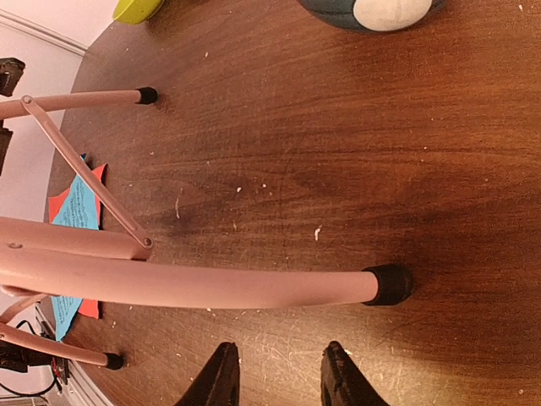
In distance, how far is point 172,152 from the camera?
0.822 feet

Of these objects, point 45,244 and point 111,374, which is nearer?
point 45,244

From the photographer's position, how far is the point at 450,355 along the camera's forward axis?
0.356 ft

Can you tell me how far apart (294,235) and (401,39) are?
0.14m

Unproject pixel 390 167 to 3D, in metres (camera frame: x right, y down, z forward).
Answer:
(0.061, -0.018, 0.143)

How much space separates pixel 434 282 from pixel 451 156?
63mm

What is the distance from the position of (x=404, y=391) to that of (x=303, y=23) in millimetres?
252

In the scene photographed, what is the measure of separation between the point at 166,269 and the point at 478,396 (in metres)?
0.15

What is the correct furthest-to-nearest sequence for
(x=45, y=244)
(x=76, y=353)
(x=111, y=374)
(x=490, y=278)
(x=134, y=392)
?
(x=111, y=374) > (x=134, y=392) > (x=76, y=353) > (x=45, y=244) > (x=490, y=278)

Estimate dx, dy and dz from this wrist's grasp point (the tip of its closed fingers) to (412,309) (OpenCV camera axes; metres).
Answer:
(0.067, 0.000, 0.033)

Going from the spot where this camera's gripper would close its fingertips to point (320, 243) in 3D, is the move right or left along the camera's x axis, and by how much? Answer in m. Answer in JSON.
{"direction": "right", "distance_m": 0.024}

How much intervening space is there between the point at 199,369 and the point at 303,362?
0.10 m

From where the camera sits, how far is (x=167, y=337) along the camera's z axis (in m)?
0.22

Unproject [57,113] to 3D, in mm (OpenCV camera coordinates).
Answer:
(-579, -232, 585)

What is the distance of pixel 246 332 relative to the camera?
17.6 centimetres

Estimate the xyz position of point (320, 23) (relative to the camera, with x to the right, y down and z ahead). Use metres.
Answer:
(0.034, -0.132, 0.183)

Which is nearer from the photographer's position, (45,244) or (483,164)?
(483,164)

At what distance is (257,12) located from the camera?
0.22 metres

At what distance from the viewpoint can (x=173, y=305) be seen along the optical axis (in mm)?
77

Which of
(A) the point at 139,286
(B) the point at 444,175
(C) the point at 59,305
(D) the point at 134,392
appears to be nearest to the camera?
(A) the point at 139,286

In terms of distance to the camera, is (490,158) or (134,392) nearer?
(490,158)

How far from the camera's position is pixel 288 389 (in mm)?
152

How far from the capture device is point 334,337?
5.67 inches

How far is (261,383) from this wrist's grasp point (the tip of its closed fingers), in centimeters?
9.7

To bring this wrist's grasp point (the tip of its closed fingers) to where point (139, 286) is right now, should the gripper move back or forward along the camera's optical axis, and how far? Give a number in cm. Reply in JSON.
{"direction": "back", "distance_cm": 2.0}

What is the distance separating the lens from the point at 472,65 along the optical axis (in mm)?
121

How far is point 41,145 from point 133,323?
62.7 centimetres
